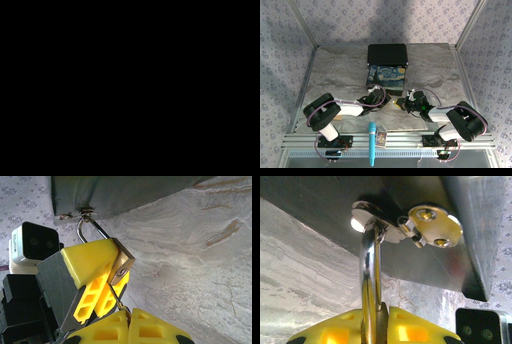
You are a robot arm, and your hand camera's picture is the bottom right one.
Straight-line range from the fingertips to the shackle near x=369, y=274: 0.047 meters.
